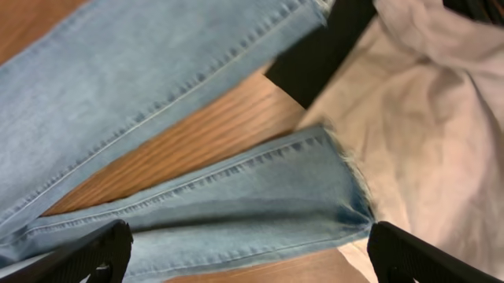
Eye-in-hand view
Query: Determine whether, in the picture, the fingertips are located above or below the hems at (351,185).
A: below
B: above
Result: A
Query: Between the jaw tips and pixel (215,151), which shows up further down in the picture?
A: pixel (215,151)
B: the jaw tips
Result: B
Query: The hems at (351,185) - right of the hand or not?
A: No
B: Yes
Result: B
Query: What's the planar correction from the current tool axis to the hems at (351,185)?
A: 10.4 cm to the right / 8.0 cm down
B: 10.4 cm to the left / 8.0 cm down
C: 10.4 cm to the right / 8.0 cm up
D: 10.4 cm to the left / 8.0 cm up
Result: A
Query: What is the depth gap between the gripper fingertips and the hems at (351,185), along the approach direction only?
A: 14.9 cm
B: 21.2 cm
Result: A
